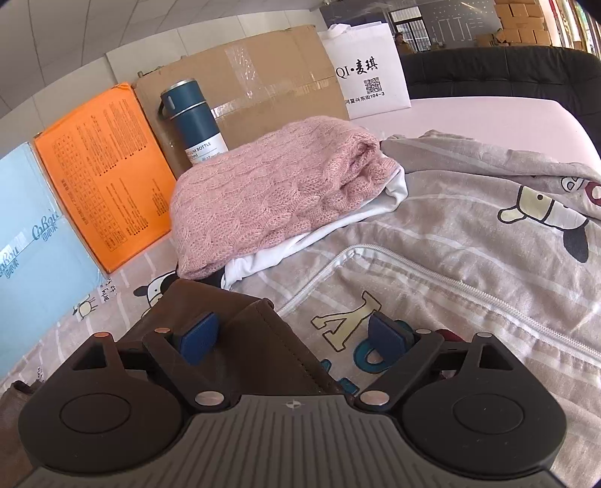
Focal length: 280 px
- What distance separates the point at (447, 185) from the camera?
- 8 inches
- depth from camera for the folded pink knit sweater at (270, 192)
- 9 inches
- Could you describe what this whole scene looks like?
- A dark two-fingered gripper reaches over a surface covered with greyish fabric printed with cartoon dogs and letters. Brown material lies by the gripper, with a folded pink knit item on something white behind it. Further back are a blue box, an orange box, a cardboard box, a dark blue bottle and a white paper bag.
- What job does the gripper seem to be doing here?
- It seems to be handling or folding fabric items, with brown material right by its fingers.
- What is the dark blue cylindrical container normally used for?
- It is normally used for holding and carrying drinks.
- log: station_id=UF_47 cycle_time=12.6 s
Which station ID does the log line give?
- The log line gives the station ID as UF_47.
